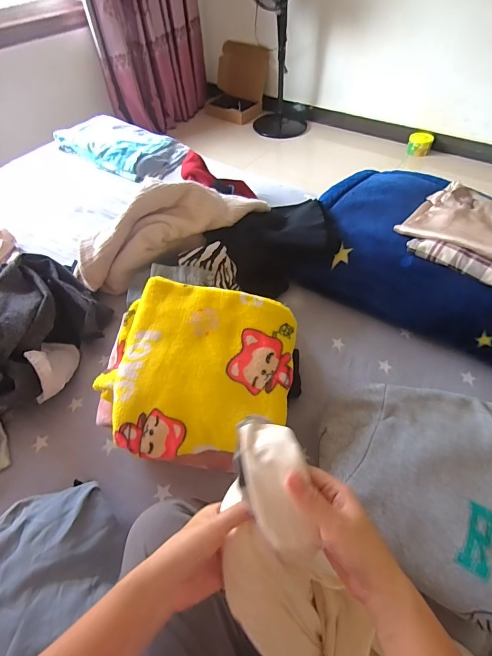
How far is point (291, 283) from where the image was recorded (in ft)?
2.951

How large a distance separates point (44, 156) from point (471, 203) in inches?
58.10

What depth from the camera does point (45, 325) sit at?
2.339 feet

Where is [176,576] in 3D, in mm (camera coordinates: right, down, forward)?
(-61, 220, 317)

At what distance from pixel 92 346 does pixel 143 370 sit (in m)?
0.331

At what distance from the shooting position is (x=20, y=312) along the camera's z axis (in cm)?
70.8

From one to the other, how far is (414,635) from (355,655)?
0.676 feet

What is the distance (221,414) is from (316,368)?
0.300m

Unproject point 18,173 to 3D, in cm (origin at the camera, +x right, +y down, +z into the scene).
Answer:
(-82.2, -55.8, 129.8)

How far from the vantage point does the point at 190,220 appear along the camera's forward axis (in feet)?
2.657

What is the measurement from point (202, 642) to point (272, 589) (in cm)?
15.1

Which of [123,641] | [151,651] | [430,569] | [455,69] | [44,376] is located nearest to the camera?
[123,641]

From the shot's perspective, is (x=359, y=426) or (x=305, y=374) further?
(x=305, y=374)

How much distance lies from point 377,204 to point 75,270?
75.7cm

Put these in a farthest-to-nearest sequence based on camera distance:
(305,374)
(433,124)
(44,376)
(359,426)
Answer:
(433,124) → (305,374) → (44,376) → (359,426)

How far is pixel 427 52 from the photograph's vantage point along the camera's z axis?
2102 millimetres

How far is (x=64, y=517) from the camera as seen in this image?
21.22 inches

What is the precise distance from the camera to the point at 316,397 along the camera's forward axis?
0.725 m

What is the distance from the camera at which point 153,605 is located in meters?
0.306

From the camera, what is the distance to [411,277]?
2.434 ft

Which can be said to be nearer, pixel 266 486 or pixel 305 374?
pixel 266 486

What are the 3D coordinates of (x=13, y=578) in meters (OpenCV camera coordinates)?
(-0.317, 0.341, 0.488)

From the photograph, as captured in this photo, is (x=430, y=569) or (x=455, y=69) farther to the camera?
(x=455, y=69)
